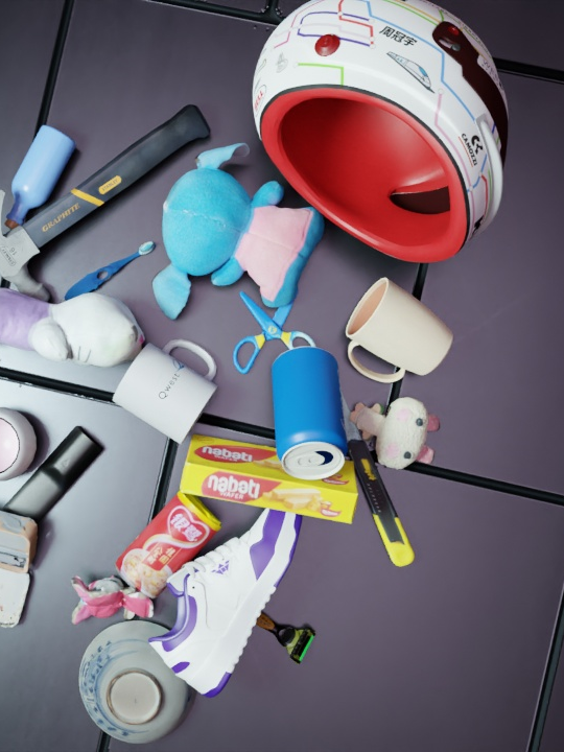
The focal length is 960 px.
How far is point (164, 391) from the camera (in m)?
1.109
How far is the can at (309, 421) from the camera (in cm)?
110.1
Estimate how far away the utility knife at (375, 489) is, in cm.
115.7
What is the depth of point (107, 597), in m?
1.140
